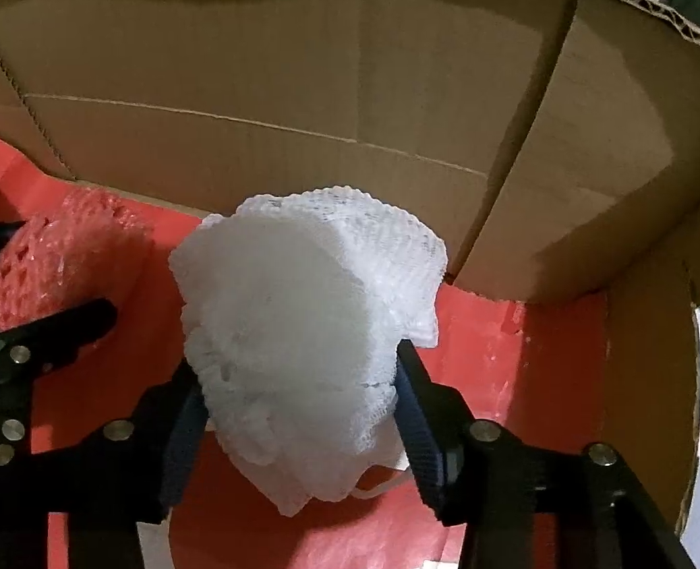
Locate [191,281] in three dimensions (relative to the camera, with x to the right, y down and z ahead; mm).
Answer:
(-45, 0, 113)

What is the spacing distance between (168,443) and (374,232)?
0.263 feet

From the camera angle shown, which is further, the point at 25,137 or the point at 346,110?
the point at 25,137

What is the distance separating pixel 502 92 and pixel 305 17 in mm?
53

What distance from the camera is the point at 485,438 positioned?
3.19 inches

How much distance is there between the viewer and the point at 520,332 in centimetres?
17.5

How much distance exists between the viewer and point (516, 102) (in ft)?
0.310

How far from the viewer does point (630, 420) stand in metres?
0.115

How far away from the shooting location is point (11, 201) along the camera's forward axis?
6.98 inches

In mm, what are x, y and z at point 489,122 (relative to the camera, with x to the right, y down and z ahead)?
(39, -43, 103)

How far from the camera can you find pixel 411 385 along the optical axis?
0.101m

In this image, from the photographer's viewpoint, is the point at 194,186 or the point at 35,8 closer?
the point at 35,8

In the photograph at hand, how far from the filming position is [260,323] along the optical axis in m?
0.104

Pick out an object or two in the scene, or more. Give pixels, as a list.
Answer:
- bunched white foam net wad (301, 333)

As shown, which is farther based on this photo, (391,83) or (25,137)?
(25,137)

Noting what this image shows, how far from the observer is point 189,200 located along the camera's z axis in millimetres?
184

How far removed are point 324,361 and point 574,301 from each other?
0.123 meters

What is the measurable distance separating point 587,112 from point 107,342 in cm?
19.7
